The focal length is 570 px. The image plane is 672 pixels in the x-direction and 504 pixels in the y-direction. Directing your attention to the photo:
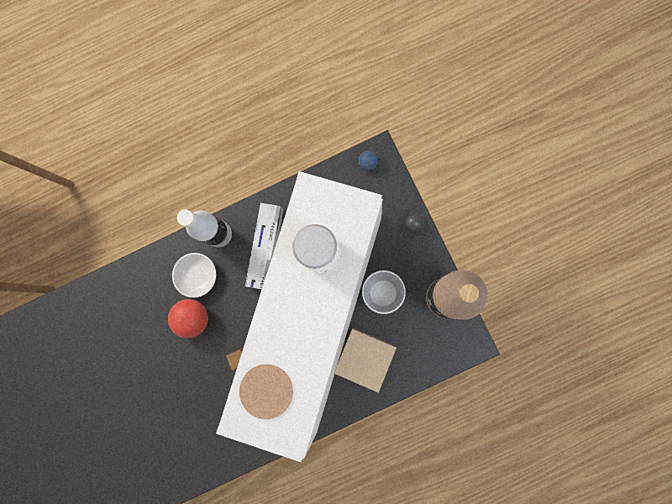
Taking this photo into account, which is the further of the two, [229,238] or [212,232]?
[229,238]

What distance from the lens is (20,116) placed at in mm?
2091

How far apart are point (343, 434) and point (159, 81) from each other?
1401 mm

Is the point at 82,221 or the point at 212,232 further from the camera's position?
the point at 82,221

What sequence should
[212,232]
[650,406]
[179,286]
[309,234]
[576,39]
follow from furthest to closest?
[576,39], [650,406], [179,286], [212,232], [309,234]

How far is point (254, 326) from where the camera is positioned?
104.0cm

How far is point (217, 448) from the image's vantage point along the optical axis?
1240 mm

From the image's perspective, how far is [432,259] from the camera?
1.250 meters

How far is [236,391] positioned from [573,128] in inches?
59.27

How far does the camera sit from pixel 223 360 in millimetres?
1259

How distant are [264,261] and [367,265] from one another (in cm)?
22.6

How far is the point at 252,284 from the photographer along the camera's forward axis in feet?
4.044

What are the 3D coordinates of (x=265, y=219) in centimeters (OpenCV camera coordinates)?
(-15.3, -7.1, 124.6)

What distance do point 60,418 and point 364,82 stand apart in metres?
1.413

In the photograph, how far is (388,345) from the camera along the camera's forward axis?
1.172 metres

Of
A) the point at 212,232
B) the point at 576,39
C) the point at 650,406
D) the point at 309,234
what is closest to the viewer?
the point at 309,234

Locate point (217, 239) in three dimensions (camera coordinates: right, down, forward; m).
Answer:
(-0.250, -0.026, 1.210)

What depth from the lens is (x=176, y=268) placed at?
1266 millimetres

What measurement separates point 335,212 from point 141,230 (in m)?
1.181

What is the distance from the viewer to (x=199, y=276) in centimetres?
127.8

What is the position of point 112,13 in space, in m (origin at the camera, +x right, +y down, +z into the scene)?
(-0.823, -0.879, 2.108)

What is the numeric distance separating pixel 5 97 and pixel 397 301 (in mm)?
1753
